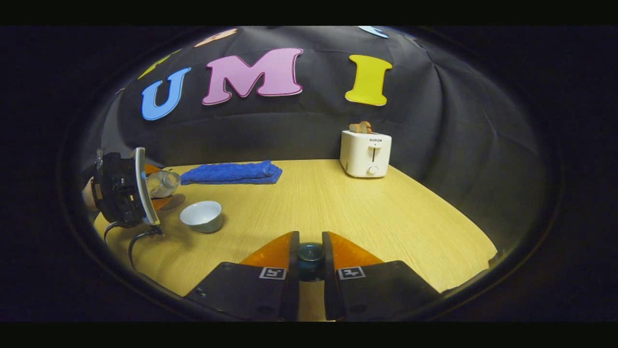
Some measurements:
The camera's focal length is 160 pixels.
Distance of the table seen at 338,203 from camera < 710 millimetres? yes
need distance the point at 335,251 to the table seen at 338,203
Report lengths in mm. roughly 250 millimetres
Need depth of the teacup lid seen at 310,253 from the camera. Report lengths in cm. roughly 11.2 centimetres
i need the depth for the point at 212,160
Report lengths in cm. roughly 63.3 centimetres
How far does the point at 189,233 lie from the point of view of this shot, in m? roughly 0.233 metres
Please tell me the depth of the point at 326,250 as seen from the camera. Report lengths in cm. roughly 10.7 centimetres
